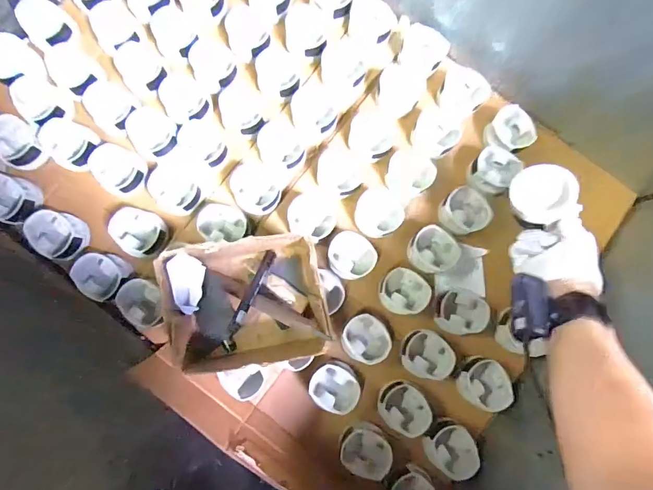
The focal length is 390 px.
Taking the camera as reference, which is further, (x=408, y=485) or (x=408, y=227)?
(x=408, y=227)

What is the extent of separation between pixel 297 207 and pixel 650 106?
0.560 meters

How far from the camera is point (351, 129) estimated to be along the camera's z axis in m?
0.692

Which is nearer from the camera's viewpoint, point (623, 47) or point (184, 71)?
point (623, 47)

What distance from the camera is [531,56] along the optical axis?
654mm

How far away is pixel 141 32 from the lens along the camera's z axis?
674mm

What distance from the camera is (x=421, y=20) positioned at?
71.8 centimetres

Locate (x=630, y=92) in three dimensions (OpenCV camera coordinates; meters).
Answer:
(0.470, -0.236, 0.606)

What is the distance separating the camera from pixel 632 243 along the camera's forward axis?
0.583 meters

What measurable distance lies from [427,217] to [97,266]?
0.553 m

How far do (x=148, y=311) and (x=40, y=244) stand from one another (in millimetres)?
212

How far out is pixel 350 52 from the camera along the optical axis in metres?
0.699

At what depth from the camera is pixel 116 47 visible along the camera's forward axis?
66.7cm

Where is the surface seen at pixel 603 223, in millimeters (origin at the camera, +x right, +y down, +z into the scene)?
(535, -42, 758)

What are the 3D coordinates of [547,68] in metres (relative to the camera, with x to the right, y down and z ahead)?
(0.368, -0.294, 0.654)

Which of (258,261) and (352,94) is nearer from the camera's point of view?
(258,261)

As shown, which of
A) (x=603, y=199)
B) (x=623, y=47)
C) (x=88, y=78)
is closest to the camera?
(x=623, y=47)

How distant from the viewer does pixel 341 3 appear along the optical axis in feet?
2.278

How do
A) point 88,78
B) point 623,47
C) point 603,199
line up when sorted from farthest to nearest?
point 603,199, point 88,78, point 623,47

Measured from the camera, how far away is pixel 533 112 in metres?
0.717

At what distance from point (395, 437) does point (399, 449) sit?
1.8 centimetres

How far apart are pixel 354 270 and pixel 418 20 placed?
475mm

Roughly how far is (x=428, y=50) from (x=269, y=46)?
0.279 metres
